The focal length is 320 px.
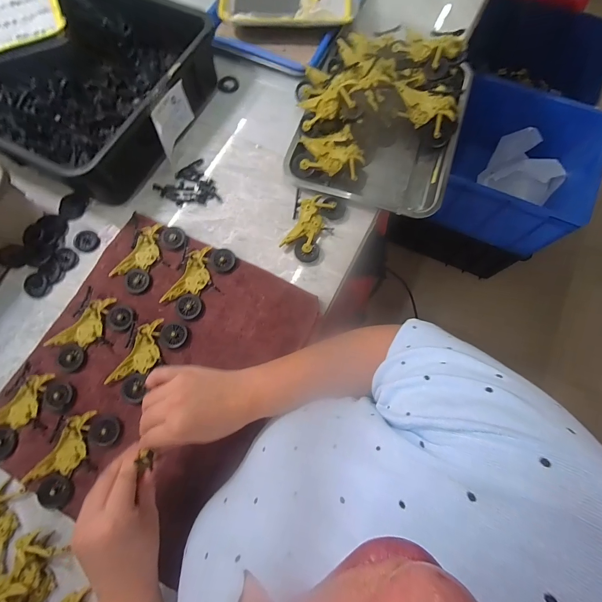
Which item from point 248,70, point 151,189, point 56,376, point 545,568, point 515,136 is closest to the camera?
point 545,568

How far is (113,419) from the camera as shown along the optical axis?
41.9cm

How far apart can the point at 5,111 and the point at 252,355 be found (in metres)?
0.594

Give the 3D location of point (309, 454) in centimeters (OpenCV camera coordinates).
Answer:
(0.7, 13.3, 27.4)

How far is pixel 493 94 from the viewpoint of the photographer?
1.121 meters

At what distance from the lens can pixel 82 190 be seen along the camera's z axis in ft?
1.657

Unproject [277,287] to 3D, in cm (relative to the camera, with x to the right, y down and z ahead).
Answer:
(-3.5, -2.0, 47.6)

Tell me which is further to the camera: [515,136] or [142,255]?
[515,136]

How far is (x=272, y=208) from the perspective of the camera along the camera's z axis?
1.726ft

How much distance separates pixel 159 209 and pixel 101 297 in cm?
16.7

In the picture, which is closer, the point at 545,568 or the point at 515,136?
the point at 545,568

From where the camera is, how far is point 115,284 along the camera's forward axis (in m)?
0.480

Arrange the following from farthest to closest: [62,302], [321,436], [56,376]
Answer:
[62,302], [56,376], [321,436]

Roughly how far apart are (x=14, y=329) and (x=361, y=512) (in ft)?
1.799

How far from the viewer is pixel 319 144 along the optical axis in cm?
51.3

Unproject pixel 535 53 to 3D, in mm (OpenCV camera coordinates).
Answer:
(935, -988, 1262)

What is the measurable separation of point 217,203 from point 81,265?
234 millimetres

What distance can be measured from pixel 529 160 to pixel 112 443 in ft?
4.640

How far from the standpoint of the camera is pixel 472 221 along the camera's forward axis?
3.463ft

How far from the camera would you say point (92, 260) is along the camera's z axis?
50.1 cm

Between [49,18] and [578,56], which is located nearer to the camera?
[49,18]

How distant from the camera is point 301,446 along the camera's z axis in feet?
0.944

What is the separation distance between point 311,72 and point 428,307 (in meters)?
1.088
